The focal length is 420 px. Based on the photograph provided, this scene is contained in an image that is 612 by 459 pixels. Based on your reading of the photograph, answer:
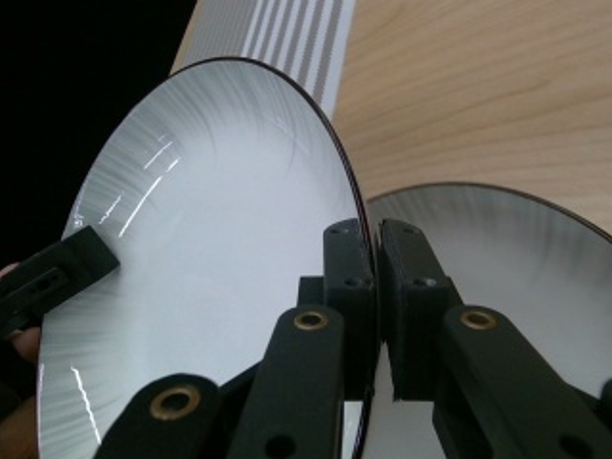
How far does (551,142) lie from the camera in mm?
169

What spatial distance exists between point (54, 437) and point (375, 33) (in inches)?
11.43

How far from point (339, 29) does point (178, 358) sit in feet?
0.852

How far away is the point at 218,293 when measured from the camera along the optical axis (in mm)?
177

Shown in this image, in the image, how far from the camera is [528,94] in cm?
18.4

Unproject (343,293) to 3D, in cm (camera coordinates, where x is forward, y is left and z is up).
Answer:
(7.5, -0.7, -1.2)

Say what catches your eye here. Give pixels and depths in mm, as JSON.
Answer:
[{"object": "raised plate", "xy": [209, 259], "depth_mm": 182}]

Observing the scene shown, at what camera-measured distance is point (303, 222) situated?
0.148 meters

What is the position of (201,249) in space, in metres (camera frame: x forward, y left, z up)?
(0.185, 0.045, -0.009)

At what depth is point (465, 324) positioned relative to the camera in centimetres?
6.8

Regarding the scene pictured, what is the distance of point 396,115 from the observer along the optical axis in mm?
240

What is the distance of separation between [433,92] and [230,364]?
6.87 inches

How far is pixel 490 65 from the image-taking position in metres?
0.205

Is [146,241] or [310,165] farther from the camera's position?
[146,241]

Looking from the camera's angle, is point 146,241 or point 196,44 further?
point 196,44

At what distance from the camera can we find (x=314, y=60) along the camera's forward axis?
32.5 centimetres

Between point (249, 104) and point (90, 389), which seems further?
point (90, 389)

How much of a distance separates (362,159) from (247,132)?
9.7 centimetres
